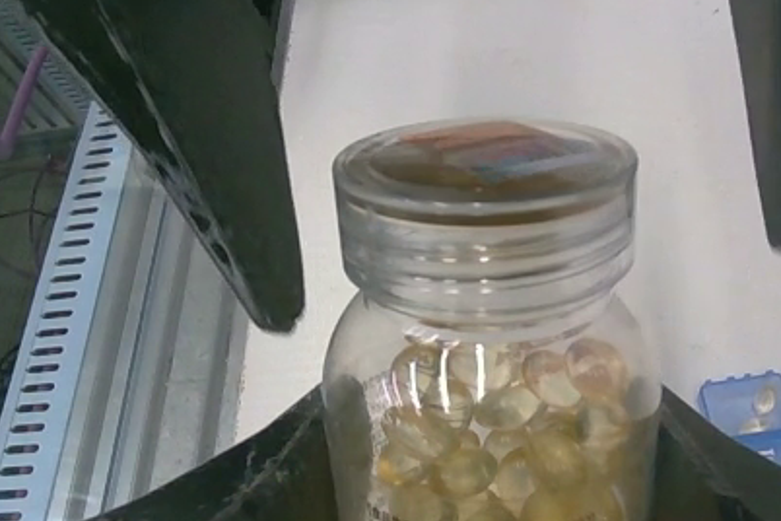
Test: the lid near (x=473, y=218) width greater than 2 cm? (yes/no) Yes
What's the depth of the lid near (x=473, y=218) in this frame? 8.4 cm or so.
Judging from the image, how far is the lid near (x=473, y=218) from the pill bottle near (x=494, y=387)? That's roughly 2.2 cm.
